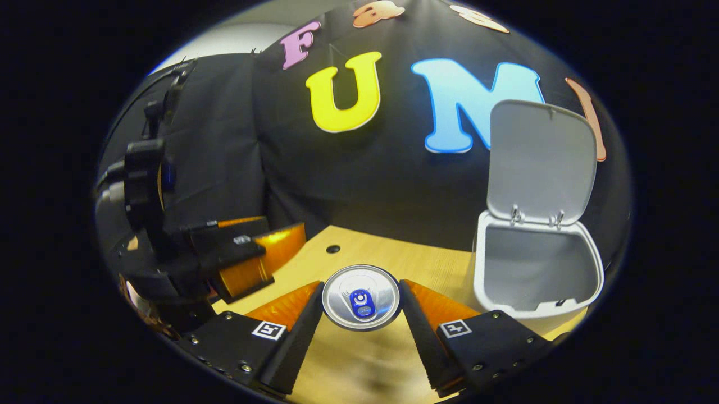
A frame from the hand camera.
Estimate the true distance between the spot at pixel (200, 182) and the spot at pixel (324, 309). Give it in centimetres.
about 111.7 cm
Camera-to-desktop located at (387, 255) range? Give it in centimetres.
about 62.6 cm
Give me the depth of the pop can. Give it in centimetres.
about 12.3 cm
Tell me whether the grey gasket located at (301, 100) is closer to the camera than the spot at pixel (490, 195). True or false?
I'd need a view that shows the grey gasket, and this one doesn't.
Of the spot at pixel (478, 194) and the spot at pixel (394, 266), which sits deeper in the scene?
the spot at pixel (394, 266)
